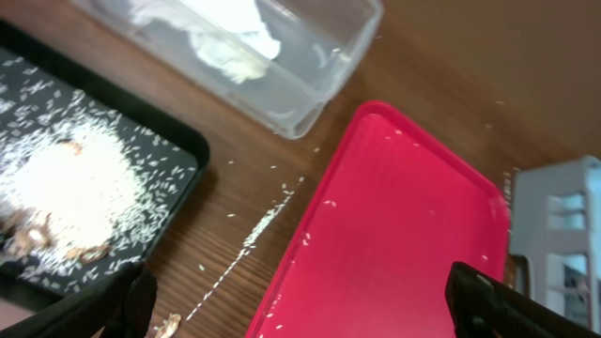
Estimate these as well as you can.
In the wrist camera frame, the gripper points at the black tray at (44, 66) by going up.
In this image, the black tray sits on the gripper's left.
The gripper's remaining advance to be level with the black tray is 9.6 inches.
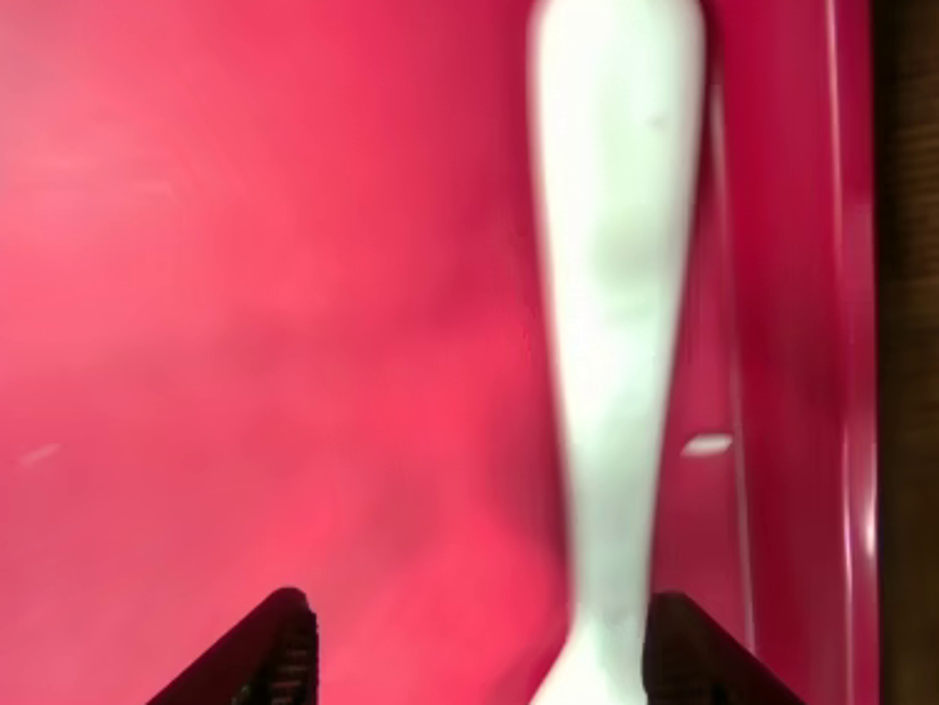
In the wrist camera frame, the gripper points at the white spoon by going up.
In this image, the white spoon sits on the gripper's right.
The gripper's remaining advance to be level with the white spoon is 1.6 inches.
